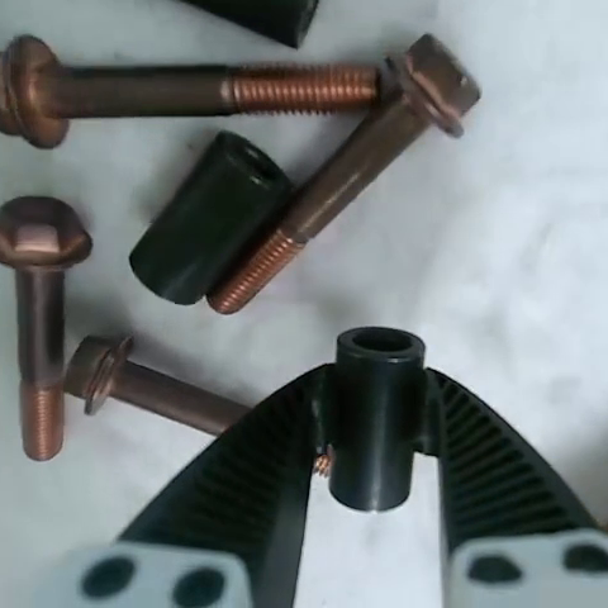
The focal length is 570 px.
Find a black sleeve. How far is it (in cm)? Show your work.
Location: (378, 424)
Endpoints: (377, 327), (377, 511)
Apparent size = 511 - 327 = 184 px
Actual size ≈ 4.0 cm
Distance = focal length · actual size / apparent size = 570 · 4.0 / 184 = 12.4 cm
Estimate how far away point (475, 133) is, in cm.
12.4
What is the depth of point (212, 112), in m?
0.12
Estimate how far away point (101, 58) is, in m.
0.12
